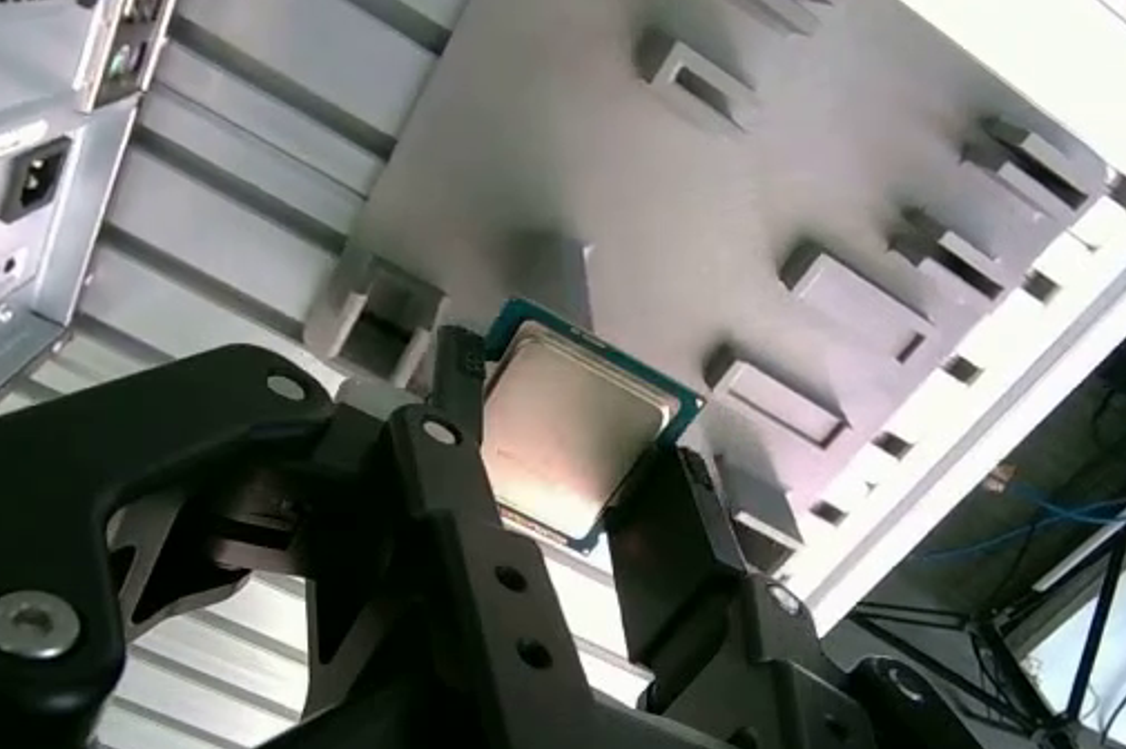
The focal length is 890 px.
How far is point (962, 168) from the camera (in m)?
0.302
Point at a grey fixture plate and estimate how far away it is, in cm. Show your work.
Location: (551, 128)
Edges: (455, 36), (973, 320)
Apparent size = sqrt((973 - 455)^2 + (320 - 36)^2) = 591 px
Real size: about 21.5 cm
Depth = focal length * real size / apparent size = 890 * 21.5 / 591 = 32.4 cm
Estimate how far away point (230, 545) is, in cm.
10.7
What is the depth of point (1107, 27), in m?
0.280
